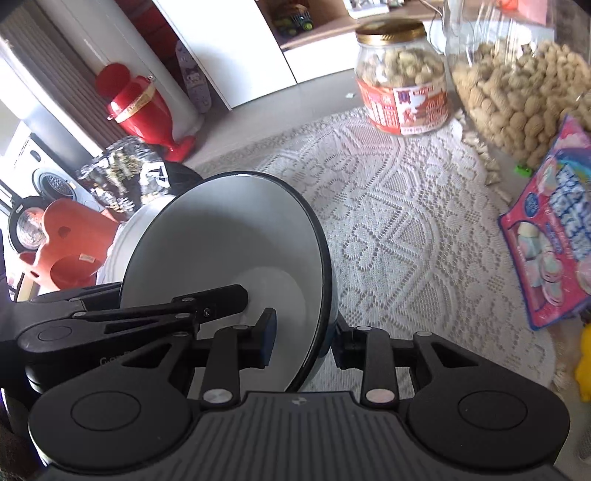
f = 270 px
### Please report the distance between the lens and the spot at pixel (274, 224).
14.5 cm

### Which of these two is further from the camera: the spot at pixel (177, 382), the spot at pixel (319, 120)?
The spot at pixel (319, 120)

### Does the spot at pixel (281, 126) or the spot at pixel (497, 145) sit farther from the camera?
The spot at pixel (281, 126)

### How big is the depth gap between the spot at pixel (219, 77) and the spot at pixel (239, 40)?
19.8 cm

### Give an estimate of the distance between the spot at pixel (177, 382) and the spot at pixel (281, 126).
128.9 cm

